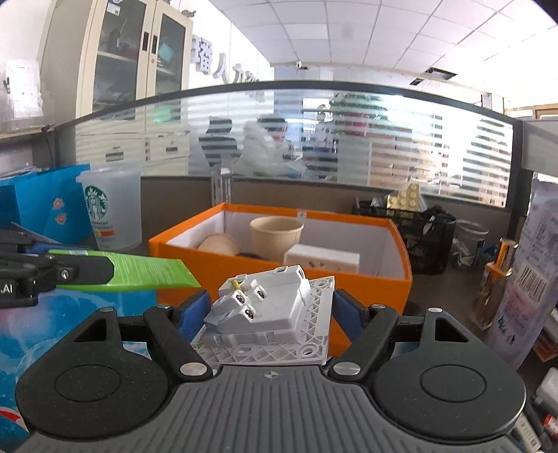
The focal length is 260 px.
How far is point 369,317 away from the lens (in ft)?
0.298

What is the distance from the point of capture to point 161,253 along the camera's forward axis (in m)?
0.276

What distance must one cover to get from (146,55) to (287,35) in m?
2.915

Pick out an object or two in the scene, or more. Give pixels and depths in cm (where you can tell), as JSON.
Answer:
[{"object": "white wall socket", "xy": [270, 320], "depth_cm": 10.6}, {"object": "orange box", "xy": [370, 289], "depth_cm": 20.8}, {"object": "black mesh basket", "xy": [418, 237]}]

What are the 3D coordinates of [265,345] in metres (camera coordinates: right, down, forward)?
(-0.001, 0.050, 0.106)

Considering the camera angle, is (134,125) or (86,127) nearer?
(134,125)

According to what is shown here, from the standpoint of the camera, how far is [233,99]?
521 millimetres

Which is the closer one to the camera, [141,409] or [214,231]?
[141,409]

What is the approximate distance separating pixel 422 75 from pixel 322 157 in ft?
16.300

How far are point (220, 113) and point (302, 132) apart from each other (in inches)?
7.60

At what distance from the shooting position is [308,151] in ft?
1.699

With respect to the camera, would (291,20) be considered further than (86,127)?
Yes

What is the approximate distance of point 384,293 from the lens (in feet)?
0.675

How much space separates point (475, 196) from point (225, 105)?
1.959 feet

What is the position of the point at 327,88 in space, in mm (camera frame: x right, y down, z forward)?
(120, -291, 464)

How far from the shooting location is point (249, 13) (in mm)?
2279

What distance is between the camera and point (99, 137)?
25.73 inches

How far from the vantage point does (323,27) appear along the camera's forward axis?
2.582m
